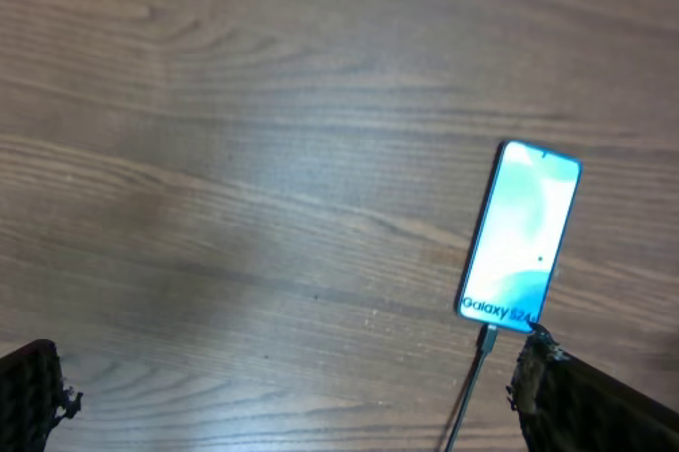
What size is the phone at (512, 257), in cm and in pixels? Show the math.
True span ~ 15.6 cm
Endpoints: (494, 323), (543, 148)
Span in pixels = sqrt((543 - 494)**2 + (323 - 148)**2) = 182 px
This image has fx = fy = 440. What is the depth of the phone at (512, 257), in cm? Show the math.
Distance from the camera = focal length * true span / span in pixels = 440 * 15.6 / 182 = 37.7 cm
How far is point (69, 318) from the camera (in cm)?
34.7
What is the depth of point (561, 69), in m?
0.38
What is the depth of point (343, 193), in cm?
36.5
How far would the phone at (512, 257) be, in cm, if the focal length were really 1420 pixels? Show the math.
Distance from the camera = focal length * true span / span in pixels = 1420 * 15.6 / 182 = 121.7 cm
